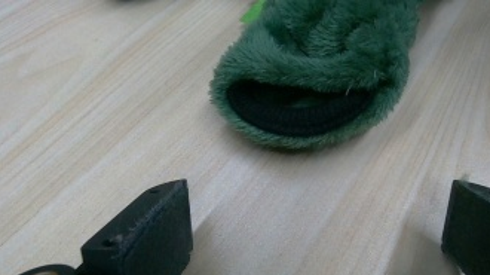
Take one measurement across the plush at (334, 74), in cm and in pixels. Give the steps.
Physical size ≈ 6.6 cm
Endpoints: (214, 74), (407, 74)
Apparent size = 407 - 214 = 193 px
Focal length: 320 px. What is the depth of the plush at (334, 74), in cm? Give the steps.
Distance = focal length × physical size / apparent size = 320 × 6.6 / 193 = 10.9 cm
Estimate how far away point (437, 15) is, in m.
0.158
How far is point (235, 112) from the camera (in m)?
0.112
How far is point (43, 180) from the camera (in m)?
0.114
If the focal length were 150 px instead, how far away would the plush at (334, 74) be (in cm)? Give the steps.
Distance = focal length × physical size / apparent size = 150 × 6.6 / 193 = 5.1 cm
